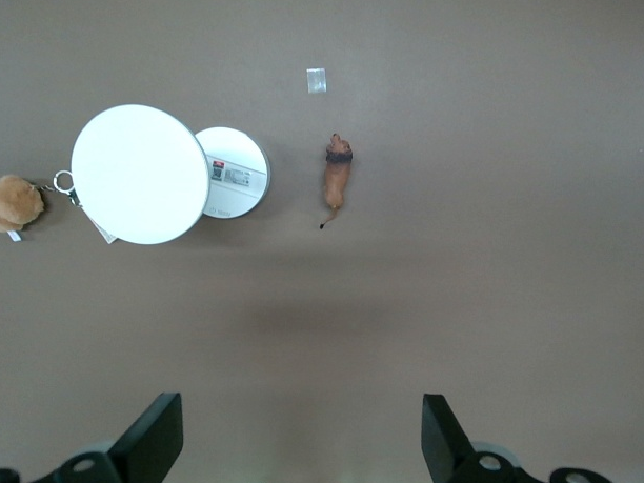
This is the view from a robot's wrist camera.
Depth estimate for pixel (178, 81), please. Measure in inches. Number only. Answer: 21.2
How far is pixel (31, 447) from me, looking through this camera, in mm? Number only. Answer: 646
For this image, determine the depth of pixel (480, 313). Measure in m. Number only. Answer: 0.608
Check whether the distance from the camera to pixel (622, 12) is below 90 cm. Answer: yes
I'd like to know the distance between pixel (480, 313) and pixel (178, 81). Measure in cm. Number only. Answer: 53.7
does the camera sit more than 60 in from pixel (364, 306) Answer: no
